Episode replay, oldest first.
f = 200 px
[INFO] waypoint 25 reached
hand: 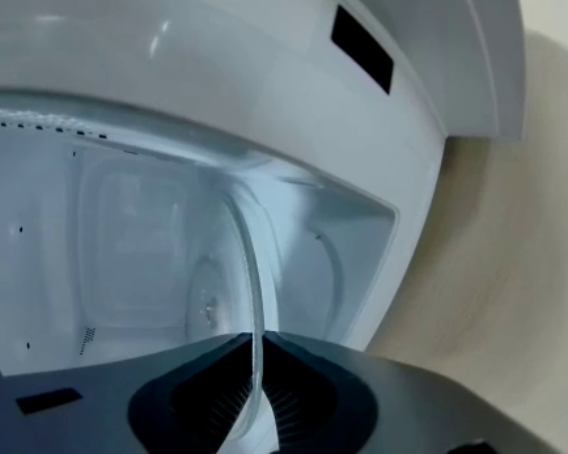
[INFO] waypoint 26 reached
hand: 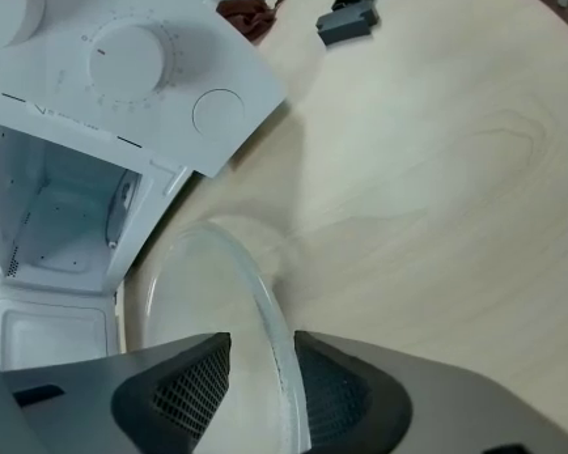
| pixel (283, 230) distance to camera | 13.1 cm |
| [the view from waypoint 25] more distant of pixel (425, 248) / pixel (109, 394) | Pixel (425, 248) |
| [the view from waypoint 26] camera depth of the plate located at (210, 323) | 14.0 cm |
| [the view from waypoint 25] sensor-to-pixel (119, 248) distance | 21.3 cm |
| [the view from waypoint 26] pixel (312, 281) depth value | 11.2 cm |
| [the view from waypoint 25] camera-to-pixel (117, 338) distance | 22.6 cm |
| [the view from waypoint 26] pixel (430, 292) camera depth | 7.8 cm |
